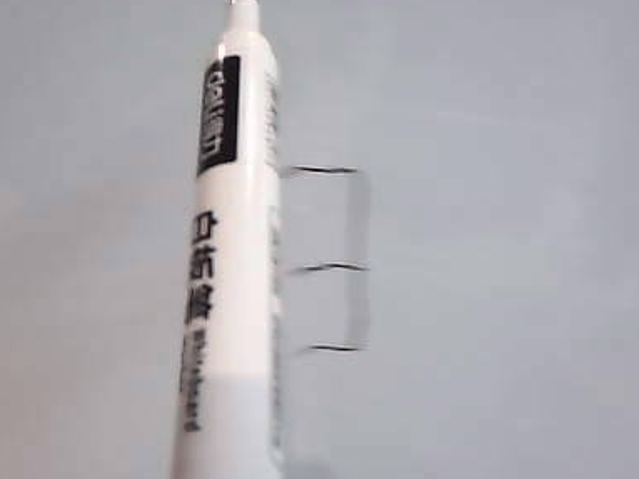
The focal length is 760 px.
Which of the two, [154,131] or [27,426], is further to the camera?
[27,426]

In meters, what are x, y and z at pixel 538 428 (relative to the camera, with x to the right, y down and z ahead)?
(0.149, 0.129, 0.524)

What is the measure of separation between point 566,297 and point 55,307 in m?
0.394

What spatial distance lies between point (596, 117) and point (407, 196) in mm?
117

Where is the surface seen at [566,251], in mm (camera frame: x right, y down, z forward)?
(148, 7, 459)

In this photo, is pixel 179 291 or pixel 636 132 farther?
pixel 179 291

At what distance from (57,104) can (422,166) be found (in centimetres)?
25.5

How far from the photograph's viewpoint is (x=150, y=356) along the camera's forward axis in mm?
607

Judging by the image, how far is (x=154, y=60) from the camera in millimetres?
482

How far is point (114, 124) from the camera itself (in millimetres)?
514

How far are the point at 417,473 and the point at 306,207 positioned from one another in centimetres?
22.7

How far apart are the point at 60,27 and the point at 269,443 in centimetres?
45.4

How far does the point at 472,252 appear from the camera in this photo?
478 millimetres

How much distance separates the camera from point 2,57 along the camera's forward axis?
516 mm

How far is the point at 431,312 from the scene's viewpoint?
0.507 meters

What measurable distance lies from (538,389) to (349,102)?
9.00 inches

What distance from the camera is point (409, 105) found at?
1.464 feet

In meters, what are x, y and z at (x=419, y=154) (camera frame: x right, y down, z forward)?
(0.060, -0.051, 0.458)

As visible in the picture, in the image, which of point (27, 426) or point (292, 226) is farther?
point (27, 426)

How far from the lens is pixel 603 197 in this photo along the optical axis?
43.7cm

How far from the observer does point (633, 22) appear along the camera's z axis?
15.41 inches
